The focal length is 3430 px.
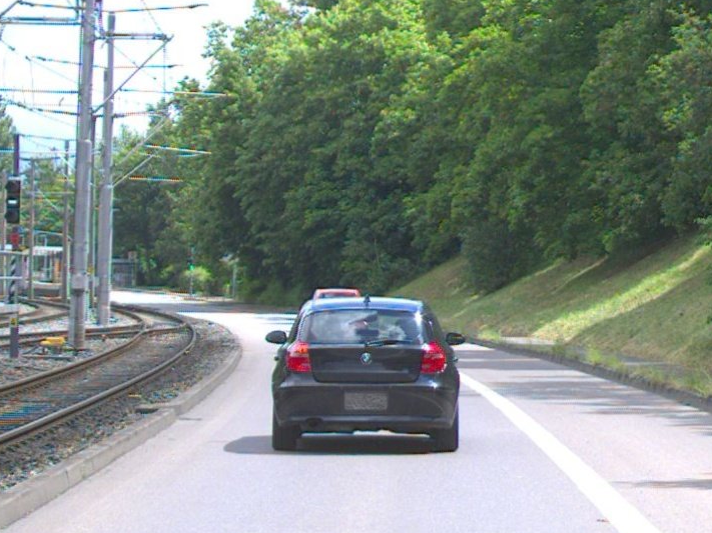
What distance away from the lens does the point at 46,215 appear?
6356 cm

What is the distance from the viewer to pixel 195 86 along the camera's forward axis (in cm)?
8007

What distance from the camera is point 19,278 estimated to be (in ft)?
180

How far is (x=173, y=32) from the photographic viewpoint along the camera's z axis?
80206mm
